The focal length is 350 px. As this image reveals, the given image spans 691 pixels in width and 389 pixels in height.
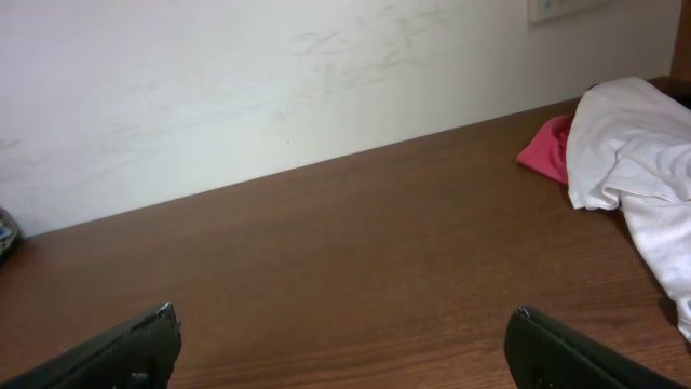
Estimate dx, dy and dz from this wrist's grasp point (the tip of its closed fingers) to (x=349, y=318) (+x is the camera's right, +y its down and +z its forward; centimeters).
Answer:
(0.6, 7.7, 21.8)

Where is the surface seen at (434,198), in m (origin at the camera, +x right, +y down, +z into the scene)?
(0.116, 0.006, 0.440)

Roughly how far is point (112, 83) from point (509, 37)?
0.629 metres

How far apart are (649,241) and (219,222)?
501 mm

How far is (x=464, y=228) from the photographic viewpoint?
1.238 feet

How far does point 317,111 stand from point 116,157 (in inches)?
14.27

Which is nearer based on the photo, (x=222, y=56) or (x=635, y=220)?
(x=635, y=220)

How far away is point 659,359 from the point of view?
0.223 metres

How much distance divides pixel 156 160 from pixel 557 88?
0.706 m

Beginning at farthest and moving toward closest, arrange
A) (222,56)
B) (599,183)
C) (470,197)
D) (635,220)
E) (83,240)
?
1. (83,240)
2. (222,56)
3. (470,197)
4. (599,183)
5. (635,220)

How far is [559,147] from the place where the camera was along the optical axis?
0.435 m

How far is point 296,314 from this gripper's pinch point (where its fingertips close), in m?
0.253

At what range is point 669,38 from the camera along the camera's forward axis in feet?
1.846

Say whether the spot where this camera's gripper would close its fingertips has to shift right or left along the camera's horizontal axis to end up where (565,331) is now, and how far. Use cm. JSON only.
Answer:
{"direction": "right", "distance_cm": 4.8}

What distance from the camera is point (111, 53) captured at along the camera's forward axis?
0.527 metres

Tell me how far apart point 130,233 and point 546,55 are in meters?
0.740

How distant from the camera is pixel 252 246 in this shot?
1.478ft

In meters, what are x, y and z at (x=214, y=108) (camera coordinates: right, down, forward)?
(-0.211, -0.139, 0.576)

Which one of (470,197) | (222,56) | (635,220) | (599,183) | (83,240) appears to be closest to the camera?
(635,220)

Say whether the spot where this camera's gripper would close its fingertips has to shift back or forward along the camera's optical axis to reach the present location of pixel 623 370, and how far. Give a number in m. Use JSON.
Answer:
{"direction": "back", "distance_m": 0.035}

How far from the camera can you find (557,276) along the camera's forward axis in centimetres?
29.6

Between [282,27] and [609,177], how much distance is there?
462mm

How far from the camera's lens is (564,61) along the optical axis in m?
0.570

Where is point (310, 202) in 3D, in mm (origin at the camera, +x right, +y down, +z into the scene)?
(-46, 14, 511)

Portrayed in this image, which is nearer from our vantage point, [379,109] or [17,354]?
[17,354]

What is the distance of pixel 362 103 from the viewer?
1.922ft

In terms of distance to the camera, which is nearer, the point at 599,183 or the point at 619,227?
the point at 619,227
